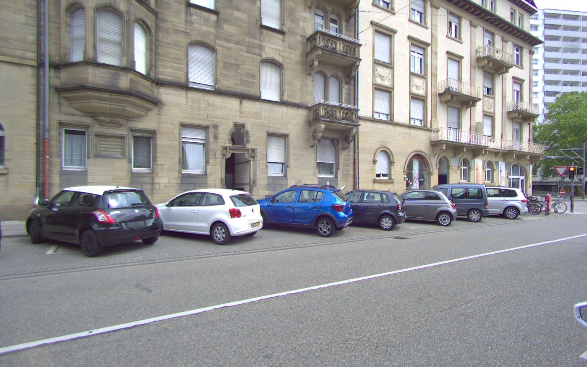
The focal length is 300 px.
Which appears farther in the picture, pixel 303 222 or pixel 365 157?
pixel 365 157

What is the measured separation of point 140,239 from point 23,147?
6.42m

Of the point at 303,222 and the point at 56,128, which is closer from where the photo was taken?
the point at 303,222

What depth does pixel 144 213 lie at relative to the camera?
7533mm

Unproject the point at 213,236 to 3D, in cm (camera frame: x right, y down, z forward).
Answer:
(-224, 142, 843)

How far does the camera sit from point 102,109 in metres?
11.5

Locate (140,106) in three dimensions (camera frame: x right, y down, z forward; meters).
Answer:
(-6.20, -2.99, 12.36)

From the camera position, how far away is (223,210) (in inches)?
328

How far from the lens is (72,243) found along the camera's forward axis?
775 cm

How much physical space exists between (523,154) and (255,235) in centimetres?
2966

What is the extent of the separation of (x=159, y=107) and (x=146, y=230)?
7242 mm

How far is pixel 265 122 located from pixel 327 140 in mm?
4203

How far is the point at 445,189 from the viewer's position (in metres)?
15.0

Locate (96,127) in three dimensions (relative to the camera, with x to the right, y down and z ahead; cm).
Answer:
(-761, -209, 1178)

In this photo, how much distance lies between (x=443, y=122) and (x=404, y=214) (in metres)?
14.3

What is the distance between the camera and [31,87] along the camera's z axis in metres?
10.8

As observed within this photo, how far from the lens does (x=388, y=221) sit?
37.5 feet

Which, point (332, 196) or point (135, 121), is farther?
point (135, 121)

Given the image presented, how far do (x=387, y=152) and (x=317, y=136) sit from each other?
242 inches

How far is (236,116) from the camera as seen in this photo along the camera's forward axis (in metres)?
14.7

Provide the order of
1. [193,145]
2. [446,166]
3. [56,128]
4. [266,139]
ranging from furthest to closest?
1. [446,166]
2. [266,139]
3. [193,145]
4. [56,128]

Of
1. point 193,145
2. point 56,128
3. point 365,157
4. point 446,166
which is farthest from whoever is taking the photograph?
point 446,166

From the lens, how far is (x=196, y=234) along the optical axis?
9278 mm
